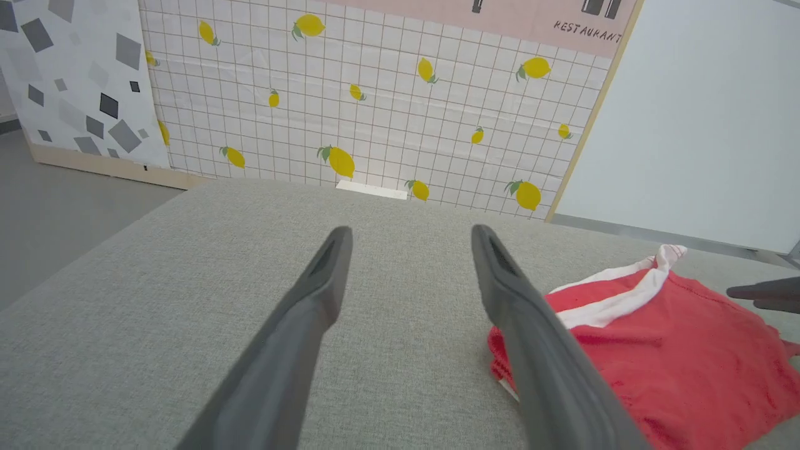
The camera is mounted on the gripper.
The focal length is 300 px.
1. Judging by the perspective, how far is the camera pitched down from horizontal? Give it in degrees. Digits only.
32
